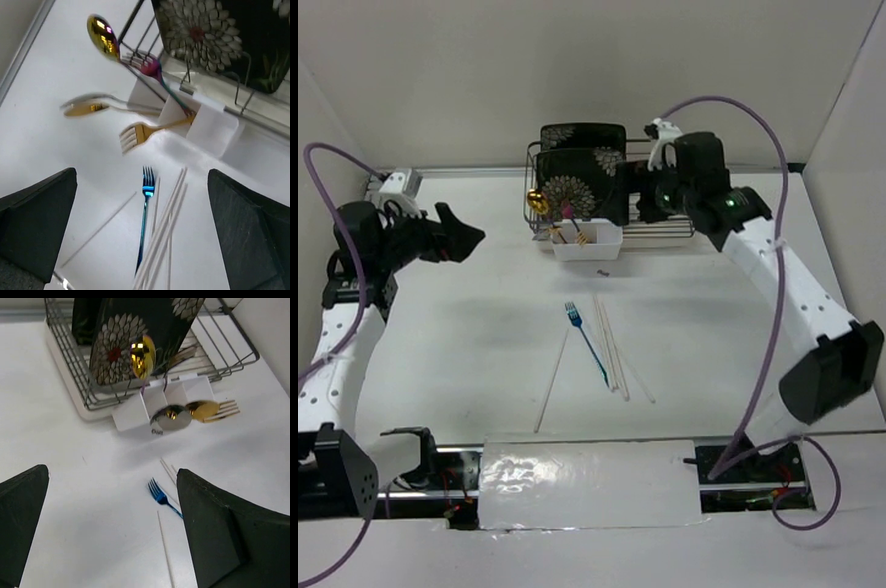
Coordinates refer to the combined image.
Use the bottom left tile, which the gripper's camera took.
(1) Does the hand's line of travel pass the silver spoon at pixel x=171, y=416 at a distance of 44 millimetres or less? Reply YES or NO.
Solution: NO
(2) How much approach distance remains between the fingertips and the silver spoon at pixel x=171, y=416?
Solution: 0.119 metres
